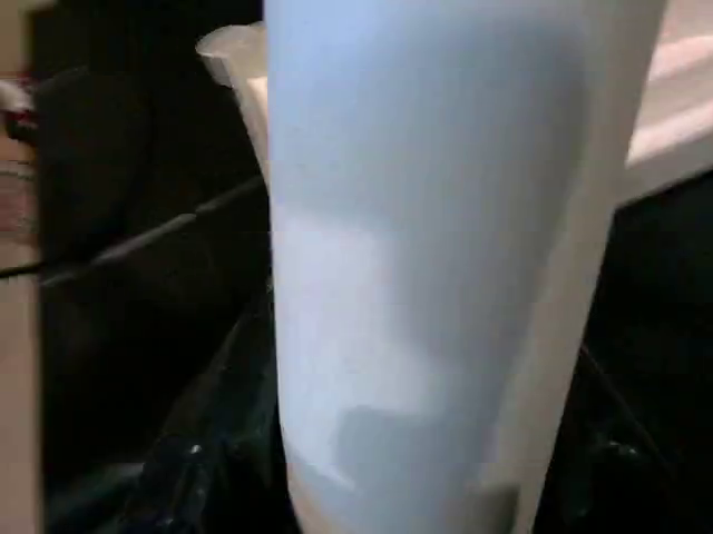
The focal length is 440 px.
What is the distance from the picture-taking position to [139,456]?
199 mm

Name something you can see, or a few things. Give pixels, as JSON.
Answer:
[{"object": "leg", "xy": [423, 277]}]

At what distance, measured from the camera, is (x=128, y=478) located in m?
0.193
